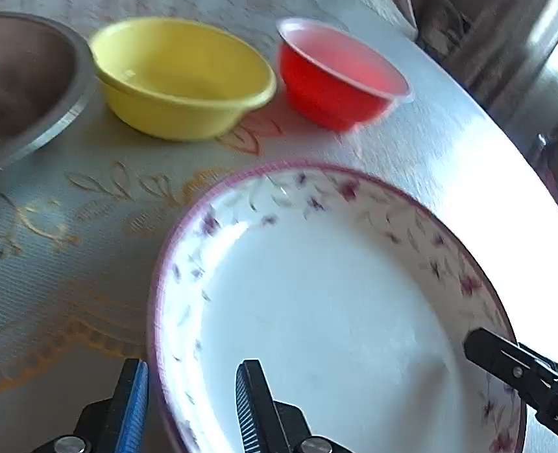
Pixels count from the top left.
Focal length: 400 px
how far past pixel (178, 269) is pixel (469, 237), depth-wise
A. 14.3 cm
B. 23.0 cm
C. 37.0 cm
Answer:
A
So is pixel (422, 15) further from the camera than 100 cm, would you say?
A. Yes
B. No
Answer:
A
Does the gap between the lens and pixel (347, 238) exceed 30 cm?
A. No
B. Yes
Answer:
A
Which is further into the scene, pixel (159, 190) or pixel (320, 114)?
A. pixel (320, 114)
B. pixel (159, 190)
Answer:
A
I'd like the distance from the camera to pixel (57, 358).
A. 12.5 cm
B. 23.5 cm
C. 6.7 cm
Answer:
A
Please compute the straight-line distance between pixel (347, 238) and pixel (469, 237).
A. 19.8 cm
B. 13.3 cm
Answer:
B
